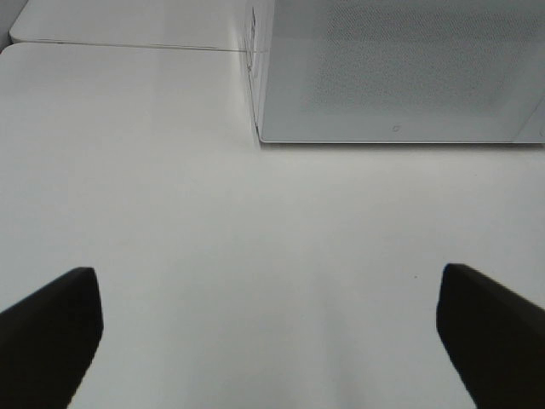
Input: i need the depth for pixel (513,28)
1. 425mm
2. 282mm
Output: 1
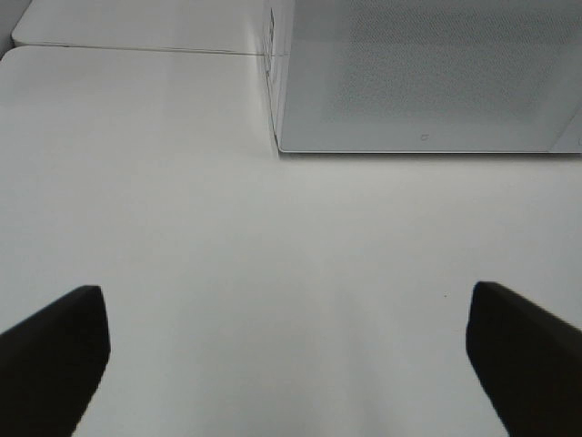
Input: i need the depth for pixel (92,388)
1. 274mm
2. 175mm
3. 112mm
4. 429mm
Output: 3
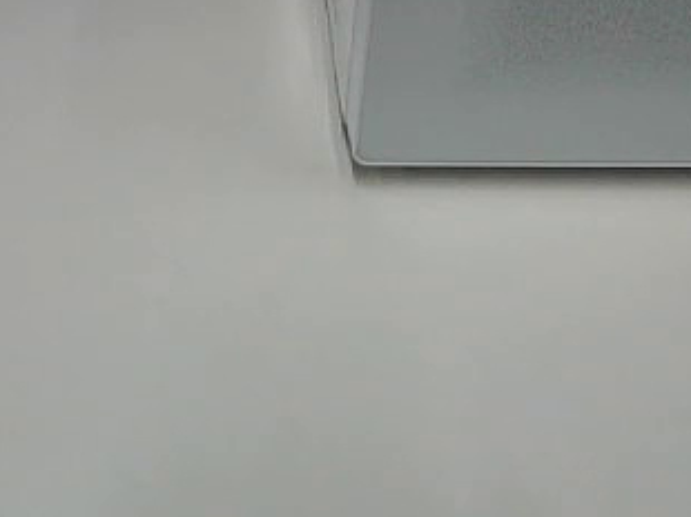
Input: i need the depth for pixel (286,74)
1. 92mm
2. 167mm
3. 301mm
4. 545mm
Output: 4
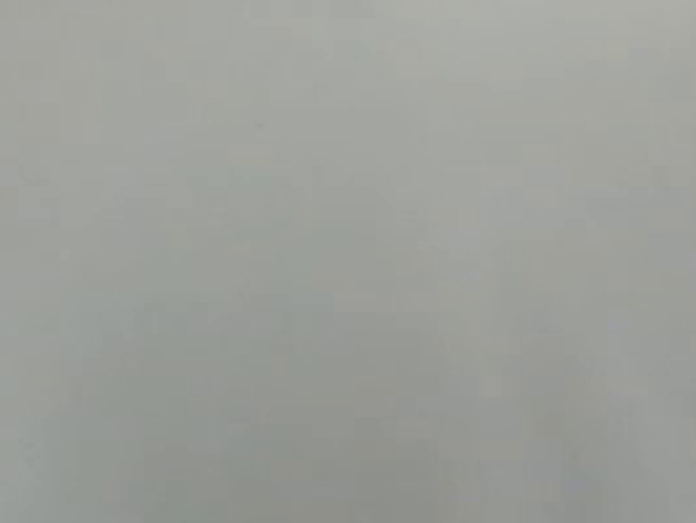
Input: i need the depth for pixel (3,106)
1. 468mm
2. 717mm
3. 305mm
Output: 1
